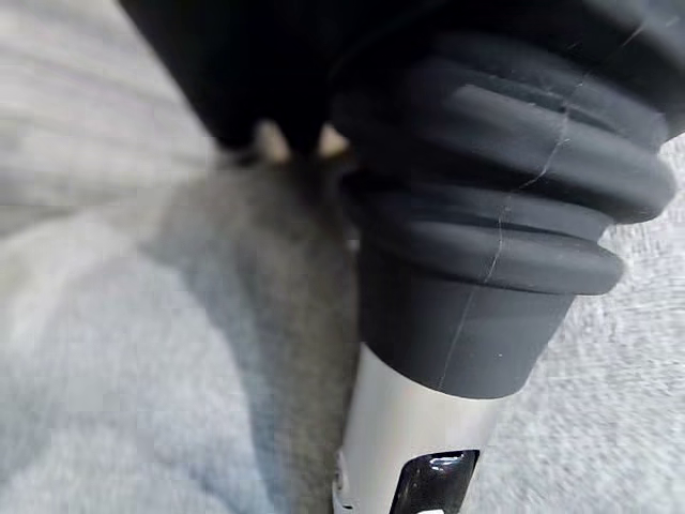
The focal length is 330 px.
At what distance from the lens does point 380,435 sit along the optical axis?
0.094 metres

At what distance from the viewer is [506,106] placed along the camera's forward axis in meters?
0.068

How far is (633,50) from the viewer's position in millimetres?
67

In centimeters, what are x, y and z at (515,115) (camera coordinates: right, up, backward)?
(3.3, 3.2, -6.8)

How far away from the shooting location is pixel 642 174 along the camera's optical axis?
2.86 inches

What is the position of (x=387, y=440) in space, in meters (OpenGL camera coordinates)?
(0.010, -0.045, -0.092)

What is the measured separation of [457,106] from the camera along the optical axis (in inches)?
2.75

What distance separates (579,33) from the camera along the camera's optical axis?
6.6 centimetres

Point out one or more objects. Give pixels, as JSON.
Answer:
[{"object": "grey fabric", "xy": [130, 375]}]

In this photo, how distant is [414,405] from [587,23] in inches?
3.59

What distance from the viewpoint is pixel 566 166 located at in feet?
0.225

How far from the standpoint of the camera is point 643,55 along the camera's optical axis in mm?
68
